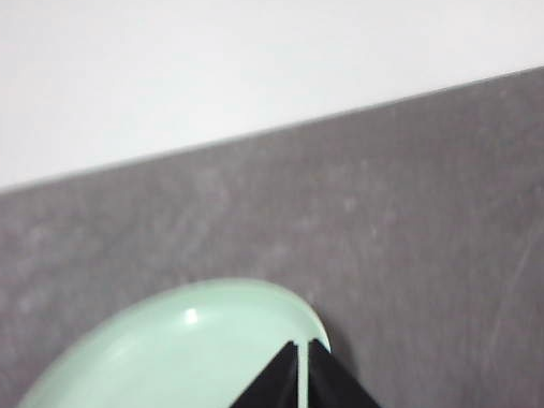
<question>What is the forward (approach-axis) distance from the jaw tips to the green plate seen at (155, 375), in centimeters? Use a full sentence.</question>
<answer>The approach depth from the fingertips to the green plate seen at (155, 375) is about 17.3 cm.</answer>
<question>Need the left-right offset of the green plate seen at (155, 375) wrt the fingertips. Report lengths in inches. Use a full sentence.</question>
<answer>The horizontal offset in the image from the tool tip to the green plate seen at (155, 375) is 4.0 in to the left.</answer>
